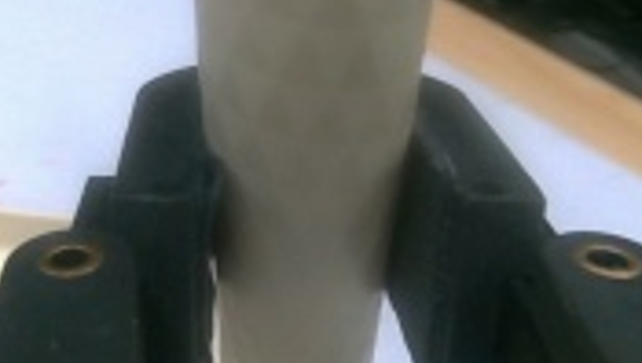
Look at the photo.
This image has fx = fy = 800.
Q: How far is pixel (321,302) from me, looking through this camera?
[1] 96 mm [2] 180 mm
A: [1]
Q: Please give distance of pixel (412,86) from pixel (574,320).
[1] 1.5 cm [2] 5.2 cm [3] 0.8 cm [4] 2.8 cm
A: [4]
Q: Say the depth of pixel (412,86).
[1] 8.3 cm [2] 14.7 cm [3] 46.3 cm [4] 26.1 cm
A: [1]
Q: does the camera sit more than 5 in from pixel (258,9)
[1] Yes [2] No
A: [2]
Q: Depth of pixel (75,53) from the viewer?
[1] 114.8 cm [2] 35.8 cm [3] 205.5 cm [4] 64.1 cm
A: [2]
